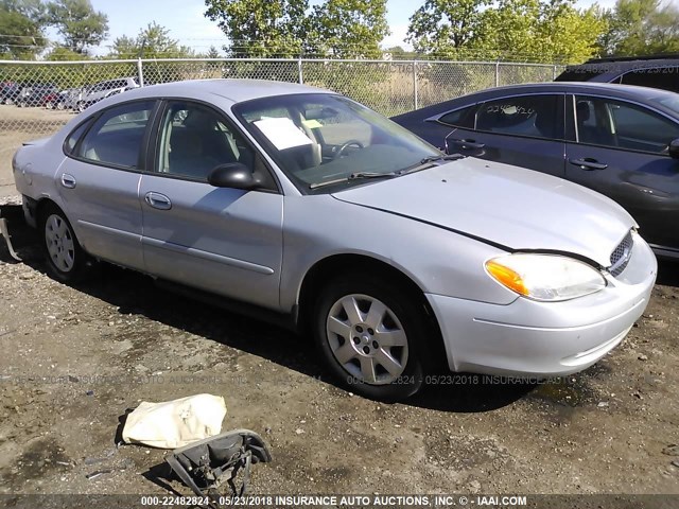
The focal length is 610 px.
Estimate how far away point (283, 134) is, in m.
3.61
